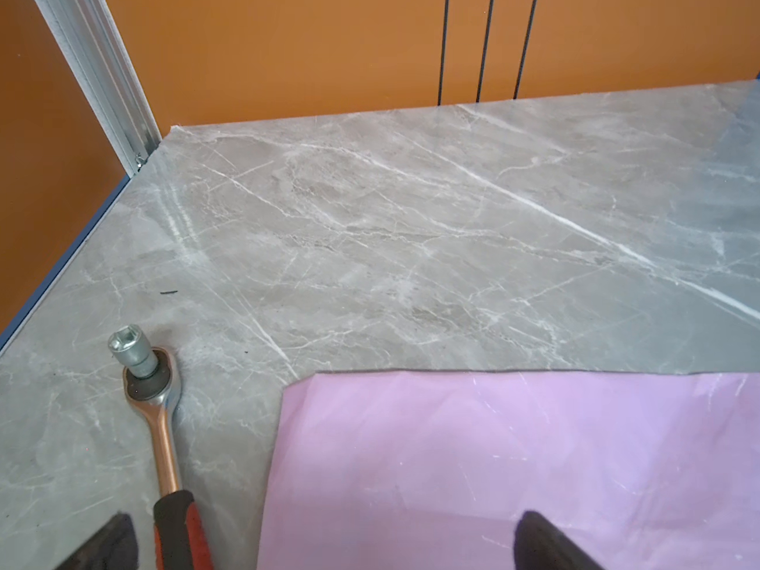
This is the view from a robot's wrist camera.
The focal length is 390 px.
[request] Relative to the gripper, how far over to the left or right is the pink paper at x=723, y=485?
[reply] 15.5 centimetres to the right.
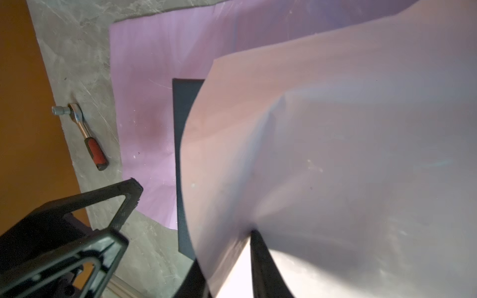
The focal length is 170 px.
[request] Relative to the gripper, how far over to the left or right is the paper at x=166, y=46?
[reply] 7.8 centimetres to the left.
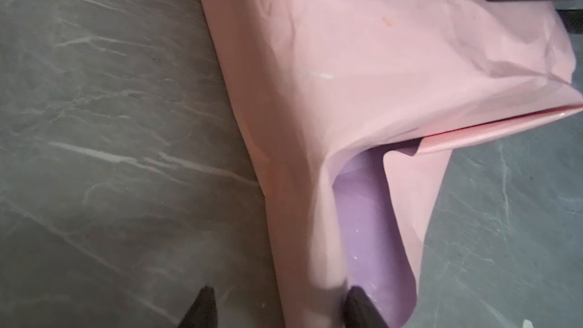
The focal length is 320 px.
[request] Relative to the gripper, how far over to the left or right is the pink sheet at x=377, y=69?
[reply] 2.7 centimetres to the right.
